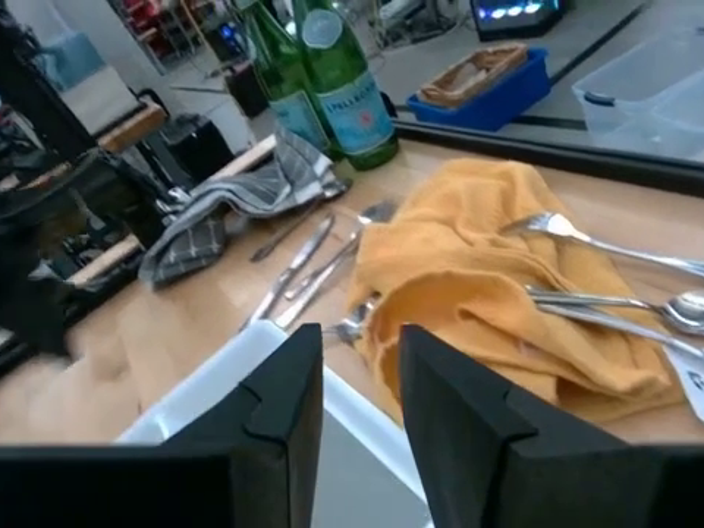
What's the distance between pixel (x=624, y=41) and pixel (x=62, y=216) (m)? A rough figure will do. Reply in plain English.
A string stretched from pixel (x=624, y=41) to pixel (x=62, y=216) would measure 3.63 meters.
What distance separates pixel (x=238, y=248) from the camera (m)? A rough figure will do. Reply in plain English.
Pixel (x=238, y=248) appears at a camera distance of 0.66 meters.
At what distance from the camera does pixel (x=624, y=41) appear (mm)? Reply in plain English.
The camera sees pixel (x=624, y=41) at a depth of 3119 millimeters.
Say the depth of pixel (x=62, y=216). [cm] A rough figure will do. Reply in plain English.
The distance between the lens and pixel (x=62, y=216) is 37 centimeters.
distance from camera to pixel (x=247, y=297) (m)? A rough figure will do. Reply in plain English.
Pixel (x=247, y=297) sits 0.56 meters from the camera.
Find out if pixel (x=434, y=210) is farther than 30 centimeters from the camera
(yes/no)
yes
